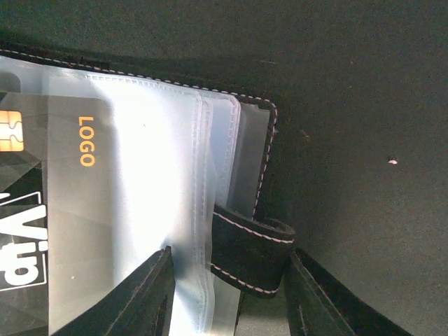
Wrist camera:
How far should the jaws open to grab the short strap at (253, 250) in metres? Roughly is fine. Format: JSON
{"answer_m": 0.02}

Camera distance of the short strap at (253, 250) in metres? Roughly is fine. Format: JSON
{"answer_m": 0.08}

